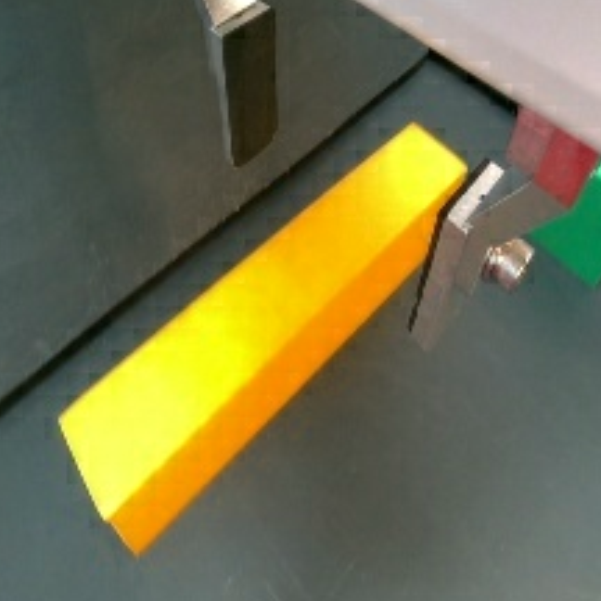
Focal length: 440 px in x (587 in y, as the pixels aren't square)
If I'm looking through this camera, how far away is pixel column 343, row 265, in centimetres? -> 18.9 cm
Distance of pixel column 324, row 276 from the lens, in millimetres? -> 186 mm
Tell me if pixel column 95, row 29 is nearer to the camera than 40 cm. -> yes
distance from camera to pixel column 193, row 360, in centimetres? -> 16.8 cm
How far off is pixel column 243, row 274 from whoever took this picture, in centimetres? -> 18.7 cm
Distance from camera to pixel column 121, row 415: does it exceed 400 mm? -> no
